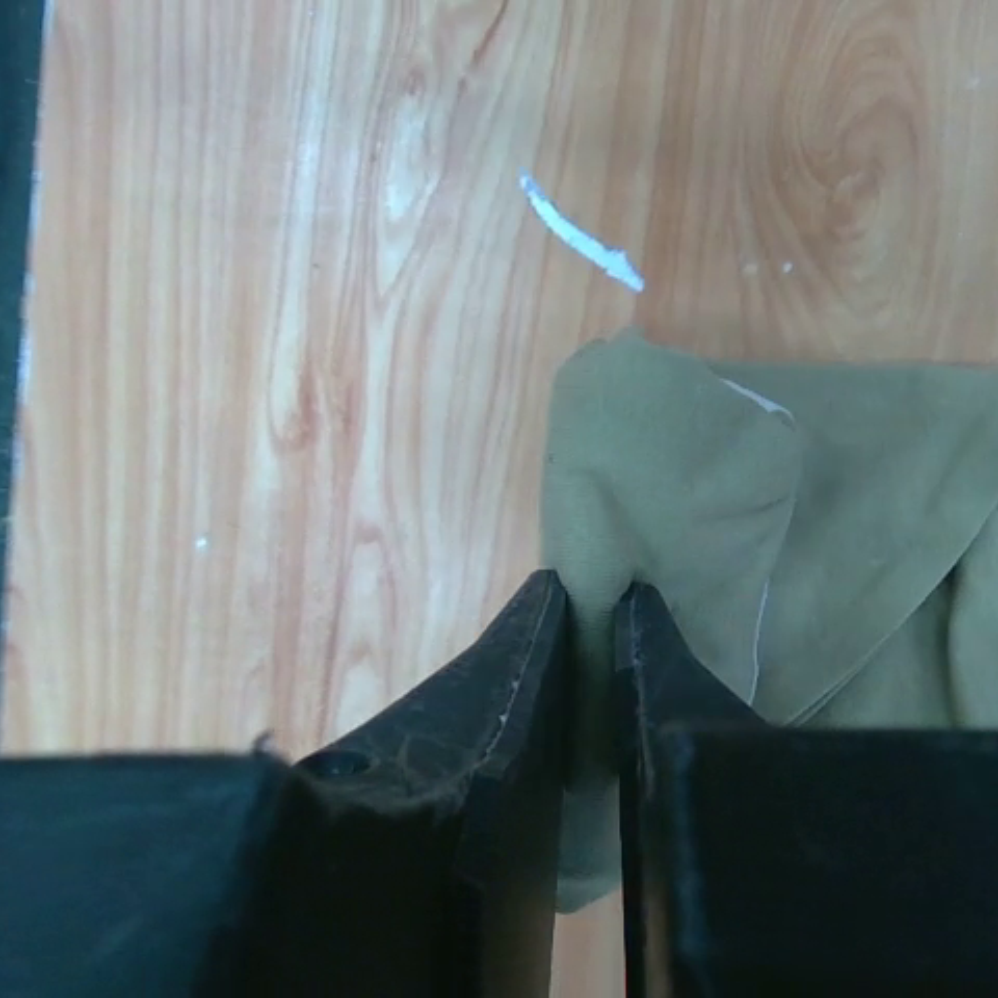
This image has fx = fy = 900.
(1) tcp to the olive cloth at pixel (888, 520) along the approach axis, how far
(Unit: m)
Solution: 0.026 m.
(2) Tell me the sideways distance I'd have to cover to line up with the olive cloth at pixel (888, 520). (Unit: m)
Solution: Right by 0.056 m.
